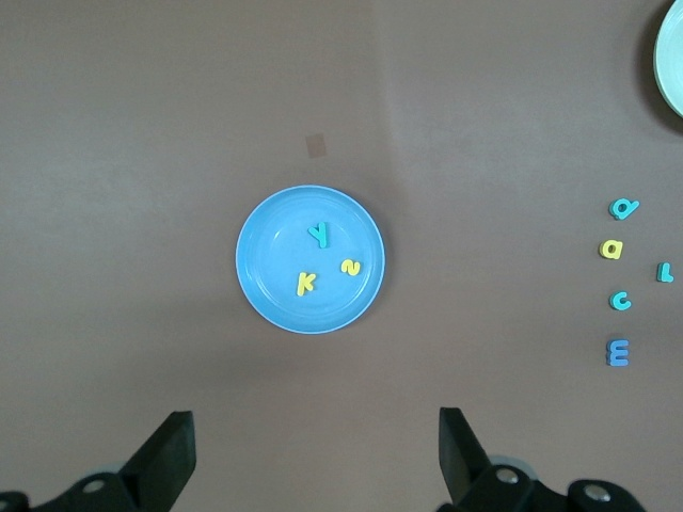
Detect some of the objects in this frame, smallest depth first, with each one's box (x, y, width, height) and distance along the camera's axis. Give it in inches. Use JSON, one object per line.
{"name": "blue letter", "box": [609, 198, 30, 23], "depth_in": 21.5}
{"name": "blue letter", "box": [657, 262, 17, 21], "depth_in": 21.7}
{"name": "yellow letter", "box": [600, 240, 23, 20], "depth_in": 21.8}
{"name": "blue letter", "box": [609, 291, 23, 20], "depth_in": 21.8}
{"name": "yellow letter", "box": [340, 259, 21, 17], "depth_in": 22.1}
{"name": "blue letter", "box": [607, 339, 22, 28], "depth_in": 22.1}
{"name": "blue plate", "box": [236, 186, 149, 148], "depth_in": 22.3}
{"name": "yellow letter", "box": [297, 272, 19, 25], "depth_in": 22.3}

